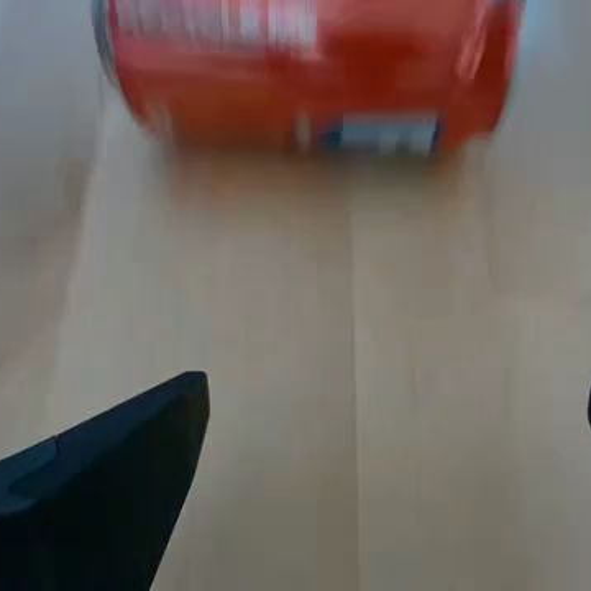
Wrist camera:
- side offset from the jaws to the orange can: 2.6 centimetres left
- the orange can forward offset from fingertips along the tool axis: 7.2 centimetres
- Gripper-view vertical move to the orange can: up
